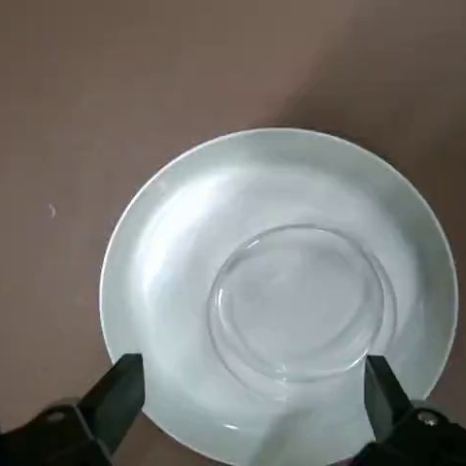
the petri dish seen at (300, 303) observed depth: 20.7 centimetres
the petri dish seen at (300, 303) L/R: right
